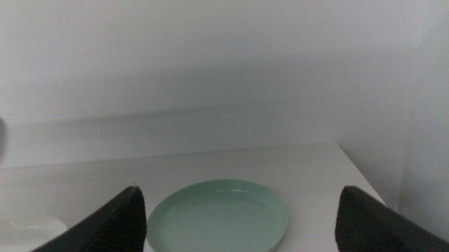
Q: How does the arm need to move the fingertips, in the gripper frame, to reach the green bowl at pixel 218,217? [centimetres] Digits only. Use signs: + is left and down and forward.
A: [+1.7, +20.9, +27.9]
